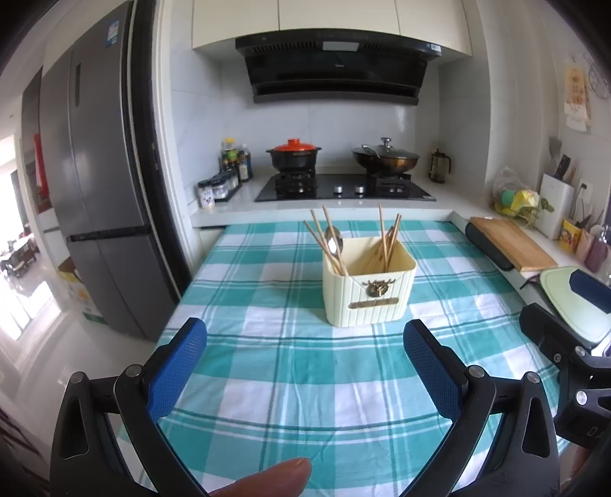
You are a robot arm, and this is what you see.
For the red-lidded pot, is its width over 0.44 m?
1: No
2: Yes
1: No

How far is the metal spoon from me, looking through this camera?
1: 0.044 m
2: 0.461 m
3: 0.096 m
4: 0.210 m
2: 0.461 m

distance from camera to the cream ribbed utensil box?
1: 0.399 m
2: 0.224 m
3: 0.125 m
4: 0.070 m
1: 0.399 m

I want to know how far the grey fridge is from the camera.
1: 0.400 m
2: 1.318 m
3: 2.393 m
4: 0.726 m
4: 0.726 m

